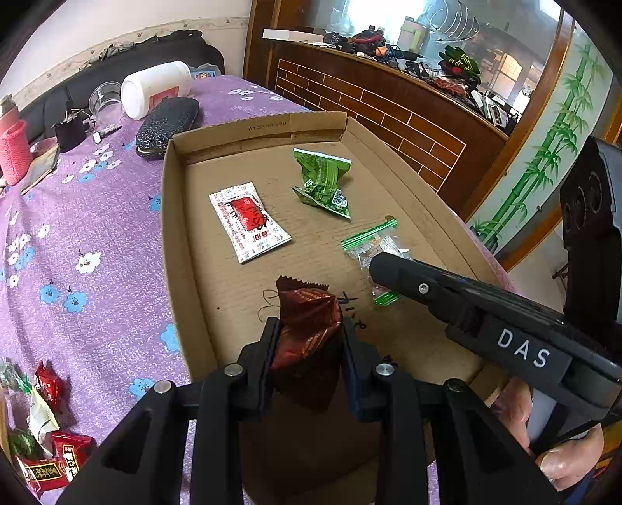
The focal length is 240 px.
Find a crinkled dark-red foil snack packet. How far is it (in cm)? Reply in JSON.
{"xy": [305, 334], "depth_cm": 9.6}
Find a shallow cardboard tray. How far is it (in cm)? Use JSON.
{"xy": [172, 216], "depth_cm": 14.5}
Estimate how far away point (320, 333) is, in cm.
9.6
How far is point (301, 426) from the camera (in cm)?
11.0
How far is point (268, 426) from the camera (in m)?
0.107
